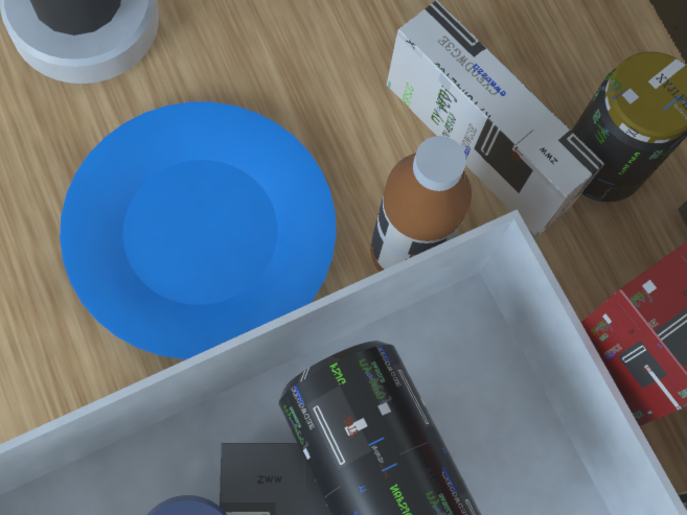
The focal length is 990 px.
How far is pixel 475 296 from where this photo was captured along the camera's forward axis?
73.8cm

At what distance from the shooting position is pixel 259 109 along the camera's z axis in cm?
77.8

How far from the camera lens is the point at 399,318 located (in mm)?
730

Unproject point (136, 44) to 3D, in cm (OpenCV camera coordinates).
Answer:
(-15.7, -16.2, 75.8)

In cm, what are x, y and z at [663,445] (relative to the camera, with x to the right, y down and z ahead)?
(23.2, 13.6, 71.4)

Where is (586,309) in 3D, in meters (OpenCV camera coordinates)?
(0.182, 0.039, 0.743)

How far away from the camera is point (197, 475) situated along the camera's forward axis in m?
0.687

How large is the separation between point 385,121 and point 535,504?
0.311m

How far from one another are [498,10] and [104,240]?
0.368 m

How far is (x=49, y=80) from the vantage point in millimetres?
775

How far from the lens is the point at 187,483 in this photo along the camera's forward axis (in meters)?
0.685

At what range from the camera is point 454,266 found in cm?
68.2

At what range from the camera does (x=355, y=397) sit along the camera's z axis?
1.873 ft

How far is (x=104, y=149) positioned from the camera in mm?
744
